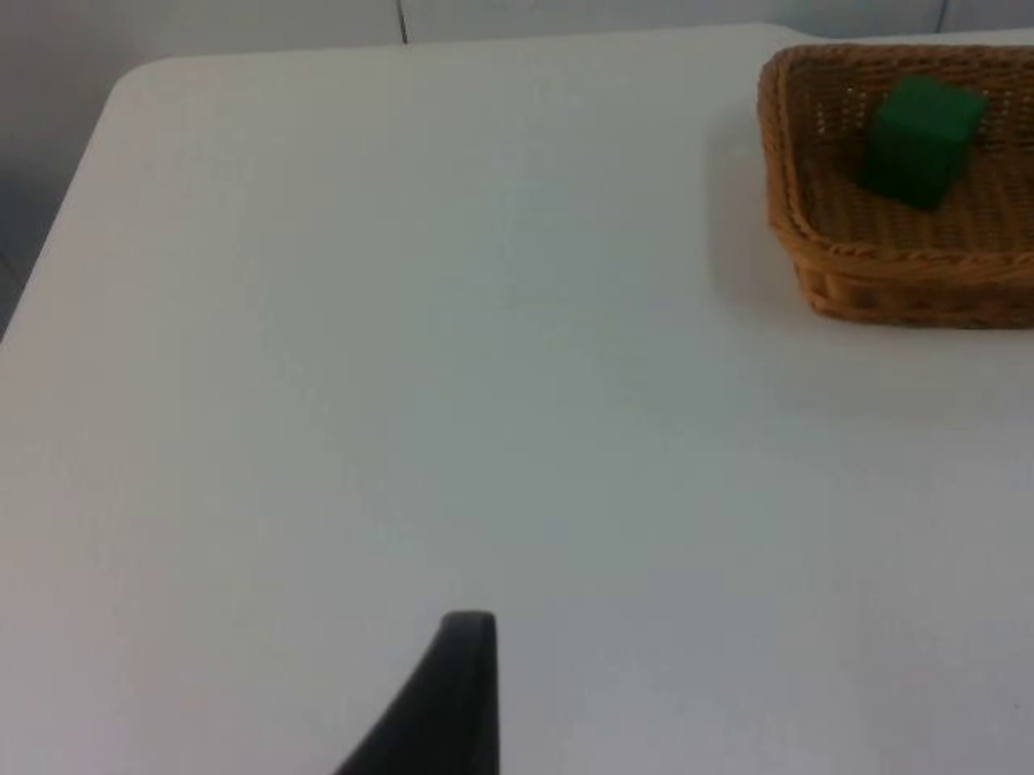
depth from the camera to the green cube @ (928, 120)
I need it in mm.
547 millimeters

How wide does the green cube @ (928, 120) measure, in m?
0.052 meters

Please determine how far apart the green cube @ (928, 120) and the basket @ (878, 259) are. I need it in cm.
12.6 centimeters

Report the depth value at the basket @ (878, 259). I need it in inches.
18.6 inches

